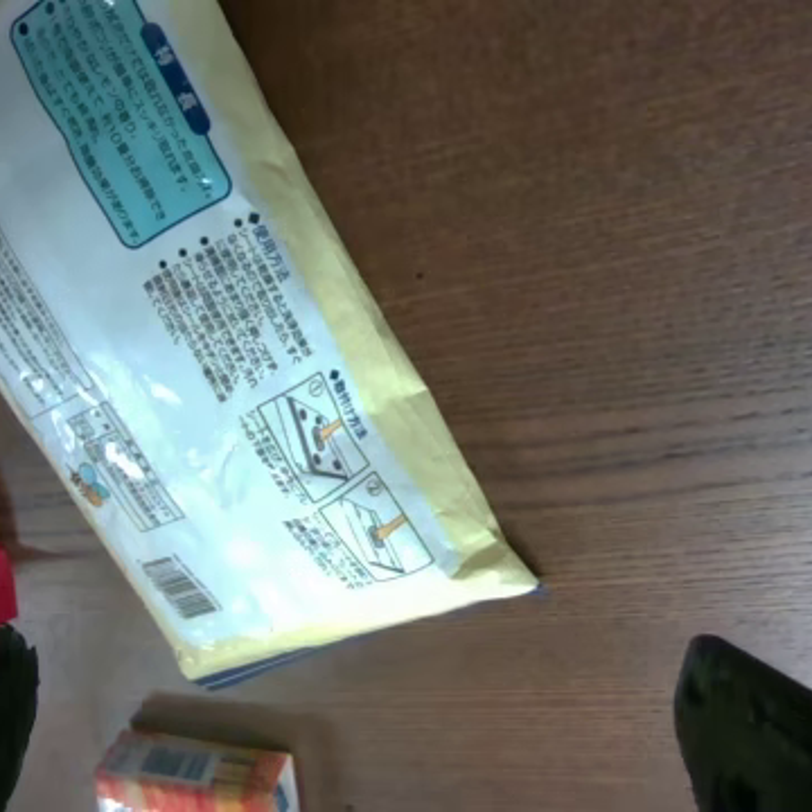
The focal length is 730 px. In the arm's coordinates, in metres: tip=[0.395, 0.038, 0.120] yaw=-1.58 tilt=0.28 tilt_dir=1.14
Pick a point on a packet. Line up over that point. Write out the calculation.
Packet: at (55, 136)
Where the gripper would land: (466, 390)
Gap right in the image ≈ -0.103 m
Gap up in the image ≈ 0.070 m
Image right, in the arm's axes = (cos(yaw), sin(yaw)) = (cos(-1.58), sin(-1.58)) = (-0.009, -1.000)
Image up, in the arm's axes = (-sin(yaw), cos(yaw)) = (1.000, -0.009)
Move = gap right * image right + gap up * image up = -0.103 * (-0.009, -1.000) + 0.070 * (1.000, -0.009) = (0.071, 0.102) m
Goal = tip + move = (0.395, 0.038) + (0.071, 0.102) = (0.466, 0.140) m
Distance to move = sqrt(0.071^2 + 0.102^2) = 0.124 m
Already lined up (within 0.02 m)? 0.124 >= 0.02, so no
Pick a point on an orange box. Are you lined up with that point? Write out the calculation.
Orange box: at (165, 774)
Where the gripper would land: (466, 390)
Gap right in the image ≈ -0.103 m
Gap up in the image ≈ -0.154 m
Image right, in the arm's axes = (cos(yaw), sin(yaw)) = (cos(-1.58), sin(-1.58)) = (-0.009, -1.000)
Image up, in the arm's axes = (-sin(yaw), cos(yaw)) = (1.000, -0.009)
Move = gap right * image right + gap up * image up = -0.103 * (-0.009, -1.000) + (-0.154) * (1.000, -0.009) = (-0.153, 0.104) m
Goal = tip + move = (0.395, 0.038) + (-0.153, 0.104) = (0.242, 0.142) m
Distance to move = sqrt((-0.153)^2 + 0.104^2) = 0.185 m
Lined up (within 0.02 m)? 0.185 >= 0.02, so no
